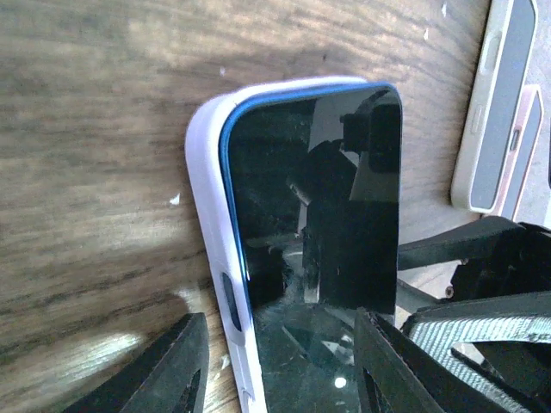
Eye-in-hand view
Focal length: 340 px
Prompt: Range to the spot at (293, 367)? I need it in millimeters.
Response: About 107 mm

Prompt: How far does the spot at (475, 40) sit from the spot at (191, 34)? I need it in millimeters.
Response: About 198 mm

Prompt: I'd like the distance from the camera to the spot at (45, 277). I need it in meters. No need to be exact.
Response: About 0.07 m

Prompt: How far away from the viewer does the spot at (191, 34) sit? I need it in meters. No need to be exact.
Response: About 0.08 m

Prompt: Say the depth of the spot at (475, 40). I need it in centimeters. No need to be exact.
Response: About 20 cm

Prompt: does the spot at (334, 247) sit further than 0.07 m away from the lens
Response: Yes

